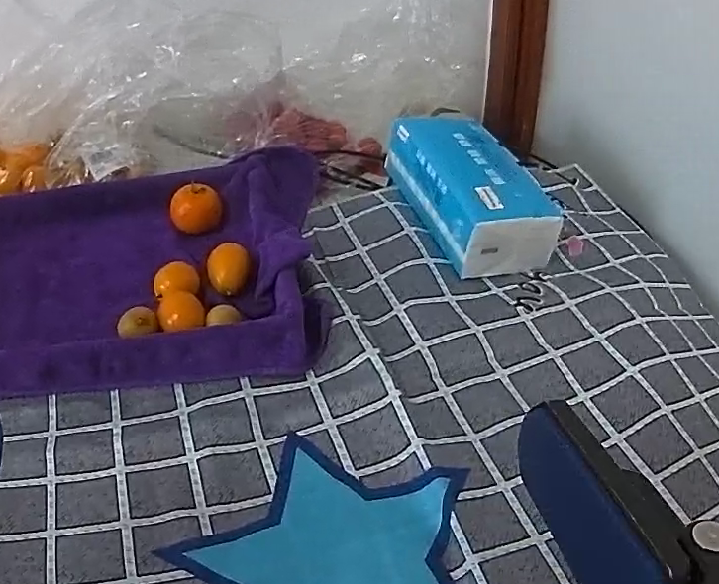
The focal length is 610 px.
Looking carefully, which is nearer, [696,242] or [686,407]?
[686,407]

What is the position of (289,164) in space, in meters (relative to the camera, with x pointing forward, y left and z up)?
(0.539, 0.062, 0.114)

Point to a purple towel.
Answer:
(72, 276)

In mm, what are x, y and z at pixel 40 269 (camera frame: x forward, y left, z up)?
(450, 259, 14)

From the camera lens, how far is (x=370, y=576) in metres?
0.287

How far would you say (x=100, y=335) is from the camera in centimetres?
40.1

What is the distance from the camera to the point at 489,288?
18.23 inches

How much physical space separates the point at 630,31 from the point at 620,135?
112mm

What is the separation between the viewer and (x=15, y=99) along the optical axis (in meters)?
0.518

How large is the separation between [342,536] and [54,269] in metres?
0.318

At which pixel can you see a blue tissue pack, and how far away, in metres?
[473, 202], 0.443 metres

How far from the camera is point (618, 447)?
34.6cm

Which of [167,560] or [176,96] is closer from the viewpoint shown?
[167,560]

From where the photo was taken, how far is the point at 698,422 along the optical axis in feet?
1.178

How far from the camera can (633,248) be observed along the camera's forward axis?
20.68 inches

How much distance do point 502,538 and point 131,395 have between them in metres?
0.242

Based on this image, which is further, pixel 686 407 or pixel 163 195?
pixel 163 195

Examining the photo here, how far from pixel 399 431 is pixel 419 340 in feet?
0.253

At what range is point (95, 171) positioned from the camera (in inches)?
20.77
